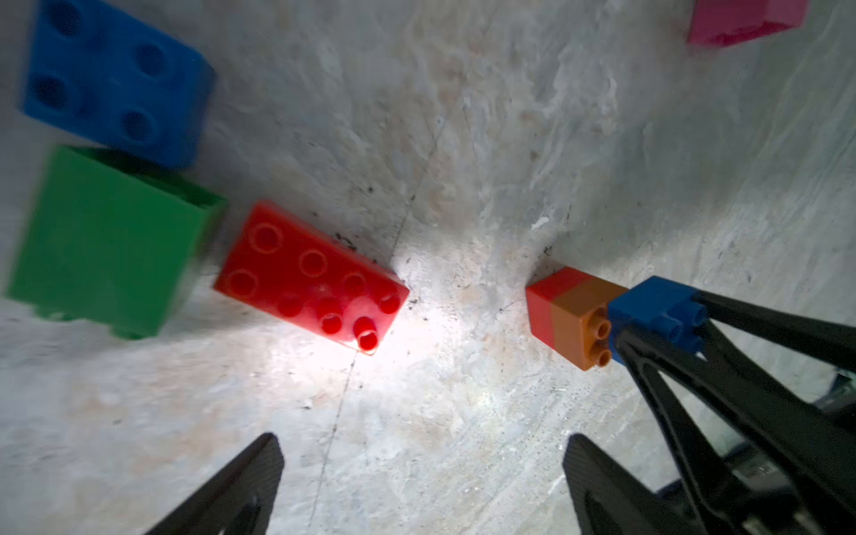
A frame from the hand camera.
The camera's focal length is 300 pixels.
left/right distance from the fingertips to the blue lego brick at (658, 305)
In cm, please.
10.7 centimeters to the right or so.
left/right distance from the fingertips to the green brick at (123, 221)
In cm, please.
8.0 centimeters to the left or so.
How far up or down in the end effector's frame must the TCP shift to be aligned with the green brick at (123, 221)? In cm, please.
It's 6.4 centimeters up.
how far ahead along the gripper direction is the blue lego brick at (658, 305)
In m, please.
0.053 meters.
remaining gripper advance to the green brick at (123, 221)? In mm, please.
The green brick at (123, 221) is 15 millimeters ahead.
